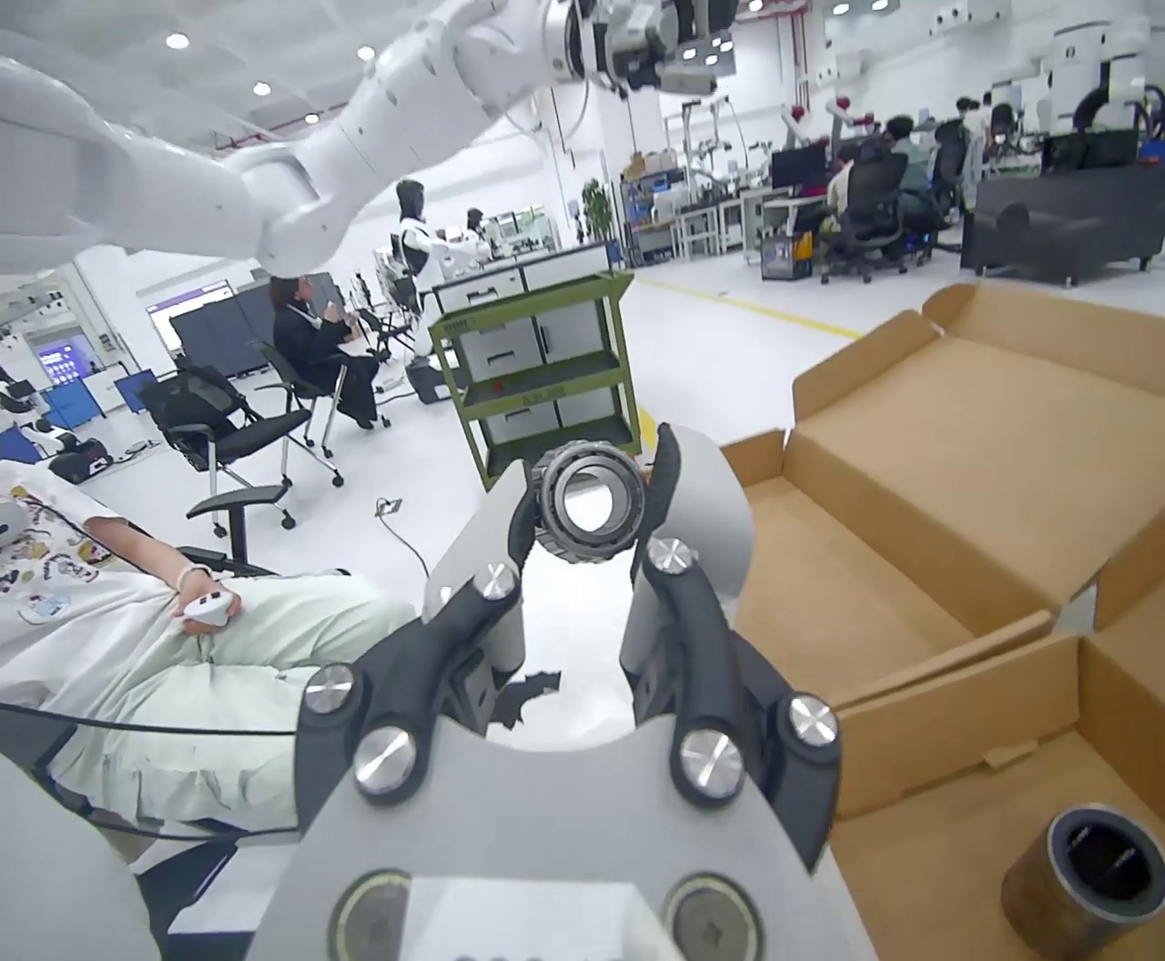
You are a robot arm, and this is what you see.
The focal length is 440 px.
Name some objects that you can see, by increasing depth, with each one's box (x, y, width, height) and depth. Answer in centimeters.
1. open cardboard box: [830, 633, 335, 328]; 24.3 cm
2. open cardboard box: [724, 284, 441, 419]; 35.4 cm
3. green tool cart: [431, 270, 210, 219]; 179.3 cm
4. black office chair: [139, 367, 205, 170]; 191.2 cm
5. black office chair: [251, 341, 96, 118]; 261.9 cm
6. black office chair: [926, 118, 44, 138]; 274.1 cm
7. black office chair: [821, 153, 87, 131]; 301.5 cm
8. black computer monitor: [770, 141, 57, 48]; 350.3 cm
9. green potted plant: [582, 179, 37, 83]; 518.5 cm

